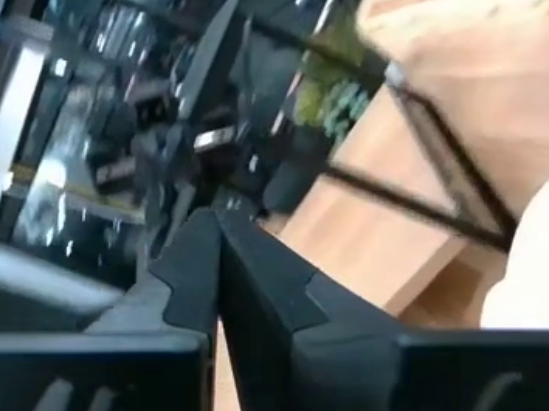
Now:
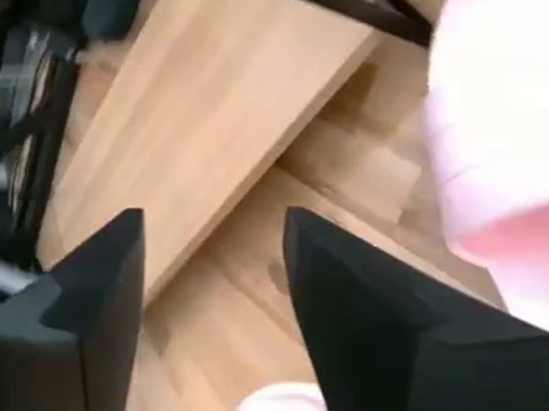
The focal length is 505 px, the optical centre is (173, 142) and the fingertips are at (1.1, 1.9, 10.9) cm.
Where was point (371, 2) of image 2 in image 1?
[455, 215]
